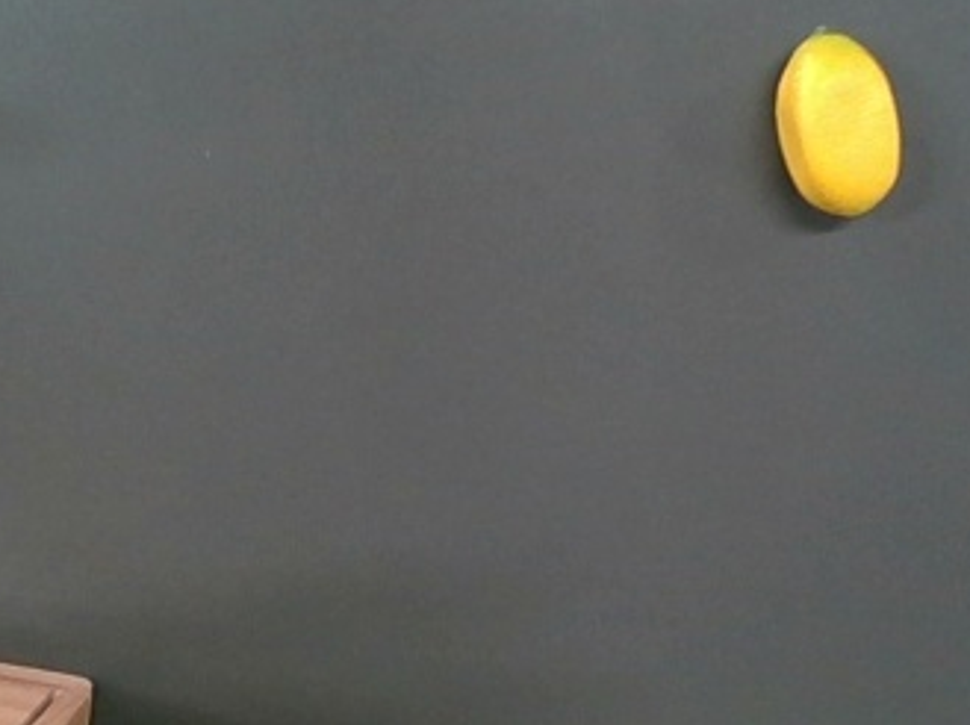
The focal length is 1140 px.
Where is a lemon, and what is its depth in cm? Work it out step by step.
Location: (835, 119)
Edges: (829, 32), (846, 217)
Size in pixels = √((846 - 829)² + (217 - 32)²) = 186 px
Actual size ≈ 8.5 cm
Depth = focal length · actual size / size in pixels = 1140 · 8.5 / 186 = 52.1 cm
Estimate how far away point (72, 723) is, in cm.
55.6
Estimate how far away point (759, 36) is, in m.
0.539
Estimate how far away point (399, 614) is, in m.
0.591
